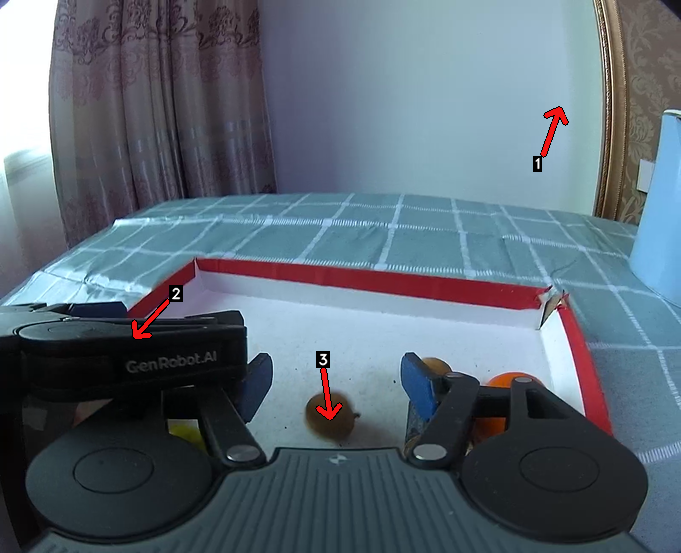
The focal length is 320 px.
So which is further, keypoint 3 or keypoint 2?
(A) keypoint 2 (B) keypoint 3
(B)
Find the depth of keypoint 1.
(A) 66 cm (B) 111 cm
(A)
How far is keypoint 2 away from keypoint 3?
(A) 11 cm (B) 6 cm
(A)
